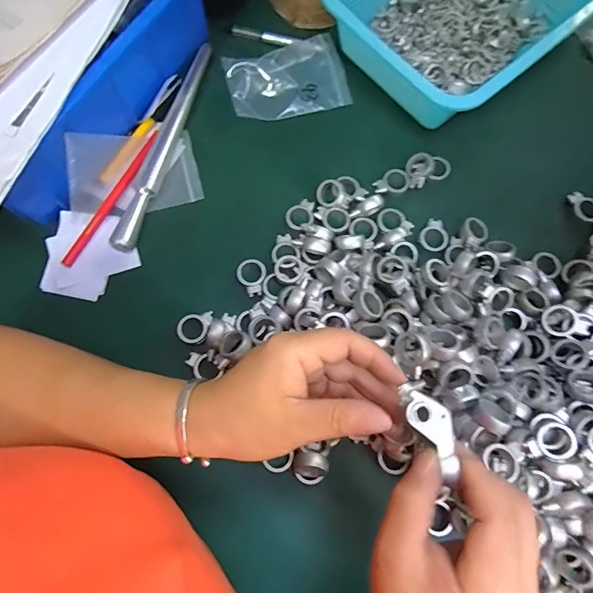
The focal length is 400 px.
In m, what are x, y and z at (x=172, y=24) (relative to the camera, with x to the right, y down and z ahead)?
(-0.115, -0.251, 0.371)

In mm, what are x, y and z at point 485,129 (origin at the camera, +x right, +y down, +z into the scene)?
(196, -173, 416)

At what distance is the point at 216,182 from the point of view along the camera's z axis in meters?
0.39

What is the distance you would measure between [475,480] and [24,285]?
16.34 inches

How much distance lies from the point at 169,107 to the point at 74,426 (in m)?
0.31

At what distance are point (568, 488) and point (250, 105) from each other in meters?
0.43

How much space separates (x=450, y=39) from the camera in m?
0.42

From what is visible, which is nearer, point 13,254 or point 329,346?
point 329,346

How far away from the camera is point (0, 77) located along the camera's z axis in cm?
31.1

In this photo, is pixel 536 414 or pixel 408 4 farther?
pixel 408 4

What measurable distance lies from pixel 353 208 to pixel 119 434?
0.878 feet

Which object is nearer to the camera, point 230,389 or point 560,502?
point 230,389

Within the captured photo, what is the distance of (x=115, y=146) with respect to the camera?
1.272 feet

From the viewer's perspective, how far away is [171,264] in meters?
0.37

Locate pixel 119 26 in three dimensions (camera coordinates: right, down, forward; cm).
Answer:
(-14.7, -22.4, 33.3)

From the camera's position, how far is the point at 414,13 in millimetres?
428

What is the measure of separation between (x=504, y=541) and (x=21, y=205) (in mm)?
433

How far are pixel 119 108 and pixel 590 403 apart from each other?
0.47m

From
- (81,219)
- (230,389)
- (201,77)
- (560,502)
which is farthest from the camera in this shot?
(201,77)

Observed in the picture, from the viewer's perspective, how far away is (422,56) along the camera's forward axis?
0.42 meters

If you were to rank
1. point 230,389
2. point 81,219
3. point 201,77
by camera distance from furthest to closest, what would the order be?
point 201,77
point 81,219
point 230,389

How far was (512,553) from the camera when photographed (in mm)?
184

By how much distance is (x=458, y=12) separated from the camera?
0.42 m
